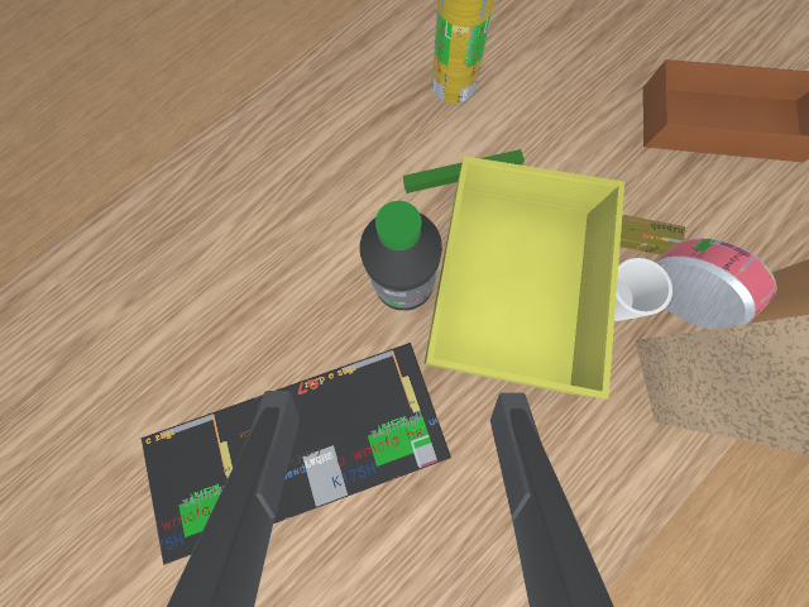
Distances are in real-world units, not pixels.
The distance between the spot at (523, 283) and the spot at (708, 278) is 14.7 cm.
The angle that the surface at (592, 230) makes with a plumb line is 1°.
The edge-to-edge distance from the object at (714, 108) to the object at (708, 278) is 13.3 cm.
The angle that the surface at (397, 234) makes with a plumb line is 90°.
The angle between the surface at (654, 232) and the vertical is 90°.
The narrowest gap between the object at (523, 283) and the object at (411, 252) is 0.5 cm.
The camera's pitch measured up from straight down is 12°.
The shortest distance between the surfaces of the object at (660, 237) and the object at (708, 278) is 1.0 cm.
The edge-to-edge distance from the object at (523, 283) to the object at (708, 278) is 4.8 cm.
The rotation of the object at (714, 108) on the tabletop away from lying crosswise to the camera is 7°.
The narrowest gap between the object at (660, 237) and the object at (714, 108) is 9.8 cm.
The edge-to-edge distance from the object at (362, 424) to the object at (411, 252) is 4.9 cm.
